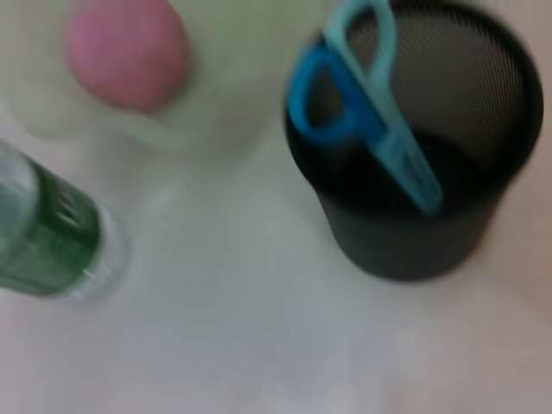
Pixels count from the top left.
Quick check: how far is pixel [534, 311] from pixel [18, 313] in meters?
0.270 meters
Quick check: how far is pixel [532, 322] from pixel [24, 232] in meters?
0.224 meters
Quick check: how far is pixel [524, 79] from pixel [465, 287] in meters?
0.113 meters
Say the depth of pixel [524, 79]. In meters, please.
0.169 meters
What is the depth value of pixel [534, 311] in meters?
0.240 meters
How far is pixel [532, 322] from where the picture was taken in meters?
0.239 meters
